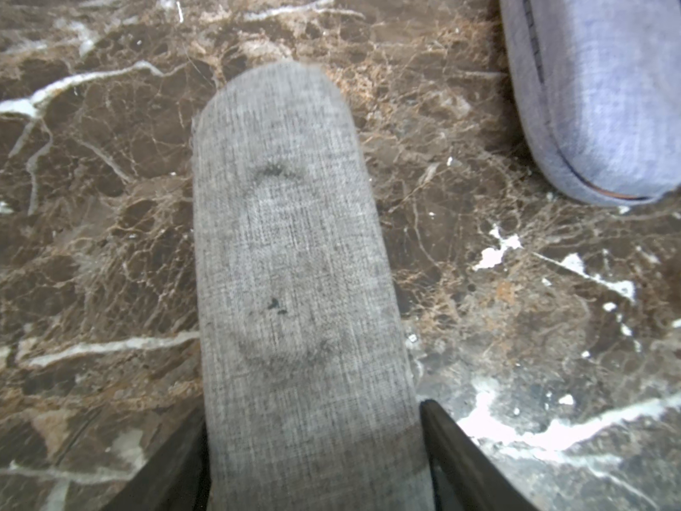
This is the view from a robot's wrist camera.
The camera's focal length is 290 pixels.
planar gripper move to the grey fabric eyeglass case at 601,59 ... Right by 10 centimeters / up by 10 centimeters.
tool tip to the grey fabric eyeglass case at 601,59 along axis ... 5 centimeters.
